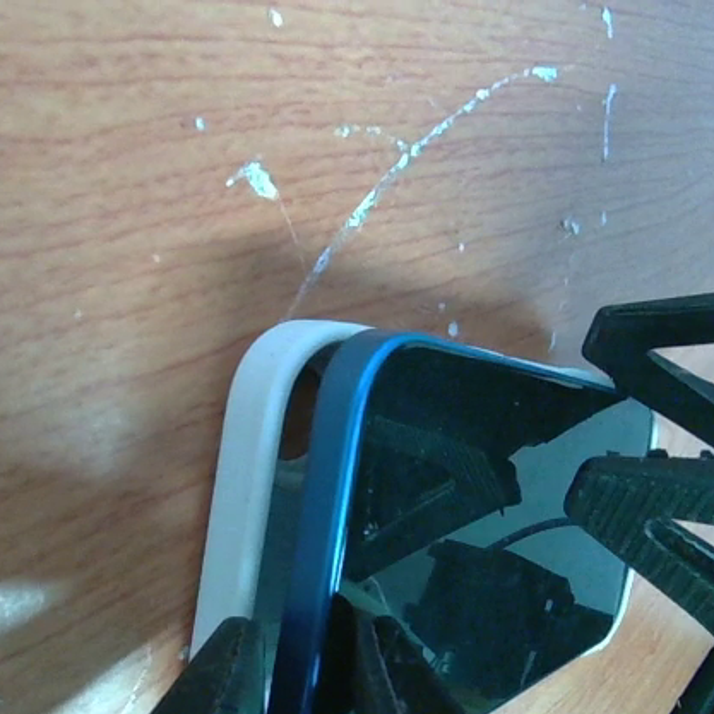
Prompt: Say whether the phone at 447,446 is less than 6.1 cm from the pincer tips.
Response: Yep.

